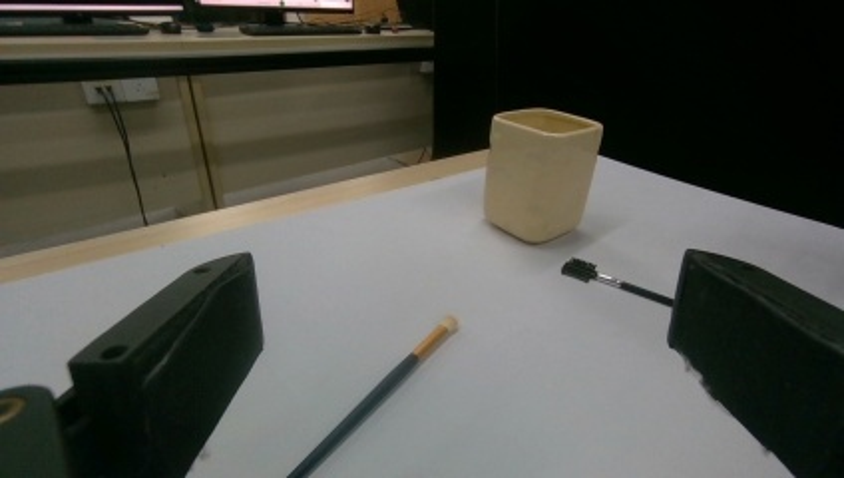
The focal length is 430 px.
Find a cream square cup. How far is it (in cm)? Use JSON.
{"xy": [542, 172], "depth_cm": 37.9}
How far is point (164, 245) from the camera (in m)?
0.391
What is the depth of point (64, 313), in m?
0.307
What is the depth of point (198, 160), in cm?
141.5
